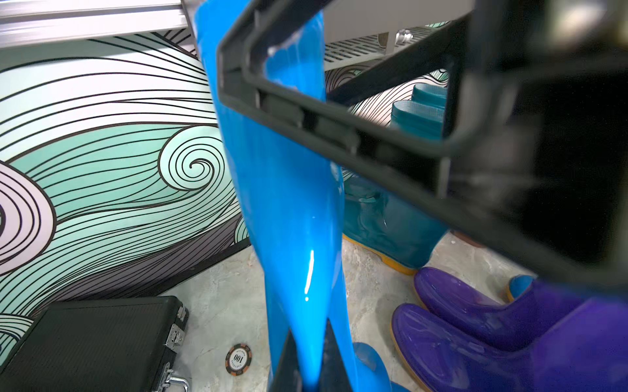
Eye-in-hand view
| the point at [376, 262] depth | 44.8 cm |
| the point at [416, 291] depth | 38.6 cm |
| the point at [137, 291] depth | 43.4 cm |
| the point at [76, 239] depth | 33.1 cm |
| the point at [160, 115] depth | 31.1 cm |
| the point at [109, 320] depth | 32.6 cm |
